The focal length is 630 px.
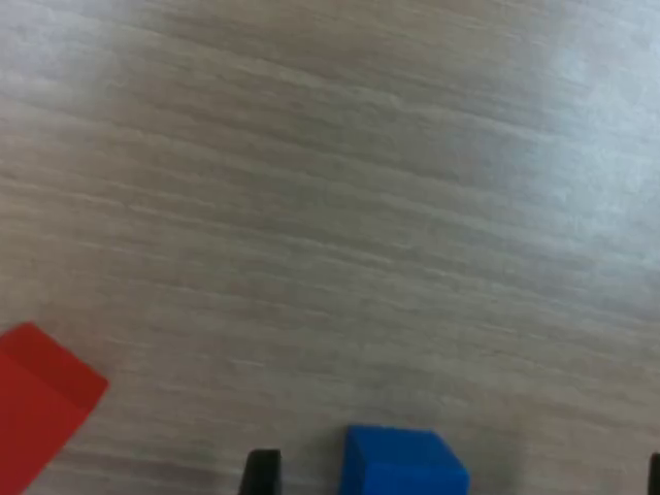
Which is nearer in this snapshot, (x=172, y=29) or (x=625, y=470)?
(x=172, y=29)

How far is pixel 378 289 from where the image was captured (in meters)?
0.167

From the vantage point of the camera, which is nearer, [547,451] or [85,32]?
[85,32]

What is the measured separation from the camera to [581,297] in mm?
175

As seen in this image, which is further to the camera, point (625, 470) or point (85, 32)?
point (625, 470)

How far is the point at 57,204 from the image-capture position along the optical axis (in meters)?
0.154

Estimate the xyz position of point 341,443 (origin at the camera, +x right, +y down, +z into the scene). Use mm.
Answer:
(3, 52, 168)

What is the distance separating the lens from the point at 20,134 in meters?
0.152

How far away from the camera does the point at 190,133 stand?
158 mm

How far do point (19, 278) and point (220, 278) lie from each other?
0.048 m

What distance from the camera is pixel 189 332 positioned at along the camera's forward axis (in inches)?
6.33

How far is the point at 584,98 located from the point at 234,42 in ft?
0.308

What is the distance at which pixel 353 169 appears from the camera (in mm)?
164

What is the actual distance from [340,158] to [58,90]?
7.0cm

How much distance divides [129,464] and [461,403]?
0.289 feet

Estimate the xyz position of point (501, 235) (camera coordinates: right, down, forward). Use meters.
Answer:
(0.047, -0.004, 0.171)

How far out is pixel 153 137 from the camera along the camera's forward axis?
156 millimetres

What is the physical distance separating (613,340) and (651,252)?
27 millimetres

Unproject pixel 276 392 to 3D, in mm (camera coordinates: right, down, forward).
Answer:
(-14, 37, 165)

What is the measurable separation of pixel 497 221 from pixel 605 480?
0.264ft

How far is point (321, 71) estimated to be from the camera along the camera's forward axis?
0.161 m
